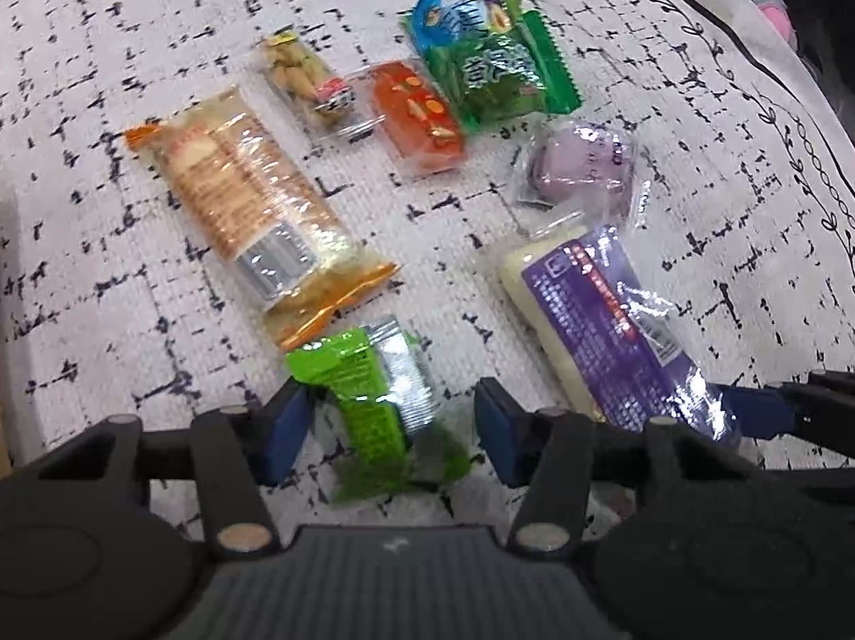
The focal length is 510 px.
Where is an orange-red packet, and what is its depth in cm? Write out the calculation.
Position in the image: (416, 119)
Edge pixels: (388, 135), (443, 99)
Apparent size = sqrt((443 - 388)**2 + (135 - 99)**2) = 66 px
True size ~ 2.6 cm
Distance = focal length * true size / apparent size = 510 * 2.6 / 66 = 20.1 cm
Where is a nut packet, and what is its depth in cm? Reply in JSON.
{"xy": [301, 81], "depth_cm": 19.3}
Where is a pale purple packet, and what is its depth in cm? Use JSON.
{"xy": [580, 160], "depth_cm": 19.7}
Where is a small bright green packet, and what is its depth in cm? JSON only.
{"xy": [380, 406], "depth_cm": 14.1}
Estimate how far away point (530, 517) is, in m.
0.064
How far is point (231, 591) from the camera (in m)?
0.048
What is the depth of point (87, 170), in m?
0.181
